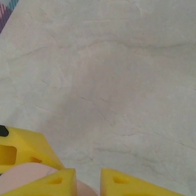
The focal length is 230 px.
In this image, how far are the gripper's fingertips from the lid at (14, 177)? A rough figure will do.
0.04 m.
